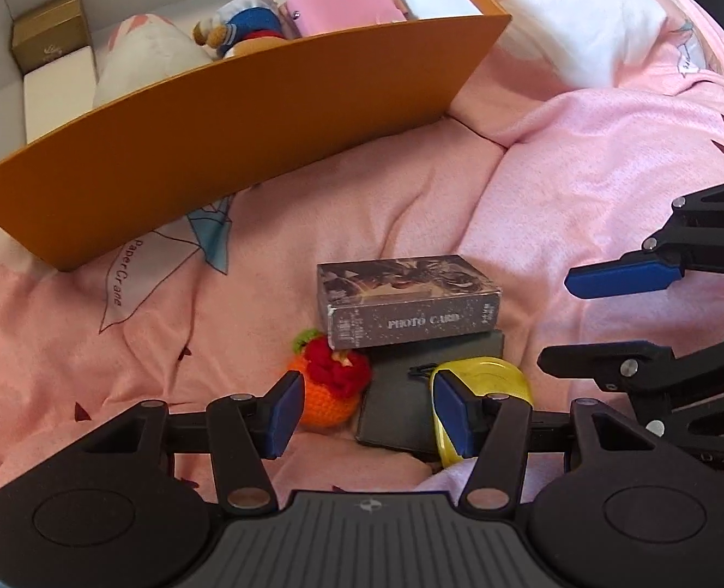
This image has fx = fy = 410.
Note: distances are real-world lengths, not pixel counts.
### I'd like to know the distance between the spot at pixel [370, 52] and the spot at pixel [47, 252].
20.2 centimetres

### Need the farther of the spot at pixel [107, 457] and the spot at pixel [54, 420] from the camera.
the spot at pixel [54, 420]

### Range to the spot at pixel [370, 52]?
17.3 centimetres

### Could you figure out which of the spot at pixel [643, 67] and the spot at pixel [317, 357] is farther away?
the spot at pixel [643, 67]

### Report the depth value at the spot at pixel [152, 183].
18.2 centimetres

